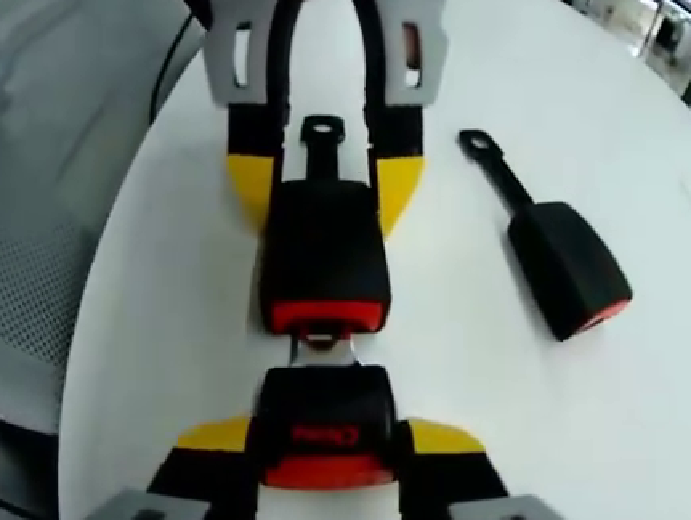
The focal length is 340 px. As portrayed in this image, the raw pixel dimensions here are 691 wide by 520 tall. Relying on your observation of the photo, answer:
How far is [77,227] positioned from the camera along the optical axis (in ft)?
0.58

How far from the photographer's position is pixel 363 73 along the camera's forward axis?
0.882 feet

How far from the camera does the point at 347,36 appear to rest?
319 millimetres

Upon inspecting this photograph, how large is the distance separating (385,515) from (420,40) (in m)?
0.19

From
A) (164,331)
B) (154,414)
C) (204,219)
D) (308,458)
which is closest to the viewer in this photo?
(308,458)

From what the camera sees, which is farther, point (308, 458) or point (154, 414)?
point (154, 414)

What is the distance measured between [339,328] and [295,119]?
6.32 inches

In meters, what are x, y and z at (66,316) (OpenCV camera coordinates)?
(-0.168, 0.033, 0.152)

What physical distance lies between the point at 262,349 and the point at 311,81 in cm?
22.3

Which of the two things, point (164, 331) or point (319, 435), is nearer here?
point (319, 435)

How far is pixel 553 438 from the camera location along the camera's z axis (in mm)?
124

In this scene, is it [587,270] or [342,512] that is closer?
[342,512]

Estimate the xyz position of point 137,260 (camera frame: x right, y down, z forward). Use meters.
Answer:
(-0.113, 0.000, 0.159)

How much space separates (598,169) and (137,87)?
1.382ft

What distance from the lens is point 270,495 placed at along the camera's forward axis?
10.9 cm

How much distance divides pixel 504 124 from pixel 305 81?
6.66 inches

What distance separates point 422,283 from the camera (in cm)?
16.3

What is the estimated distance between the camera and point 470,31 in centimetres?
37.5

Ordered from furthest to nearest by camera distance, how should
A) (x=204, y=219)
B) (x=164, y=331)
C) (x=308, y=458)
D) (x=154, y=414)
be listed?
1. (x=204, y=219)
2. (x=164, y=331)
3. (x=154, y=414)
4. (x=308, y=458)

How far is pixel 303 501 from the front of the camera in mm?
109

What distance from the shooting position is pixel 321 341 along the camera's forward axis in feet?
0.43

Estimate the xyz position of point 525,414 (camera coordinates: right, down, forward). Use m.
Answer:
(0.085, 0.070, 0.130)

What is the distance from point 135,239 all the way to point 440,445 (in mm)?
181
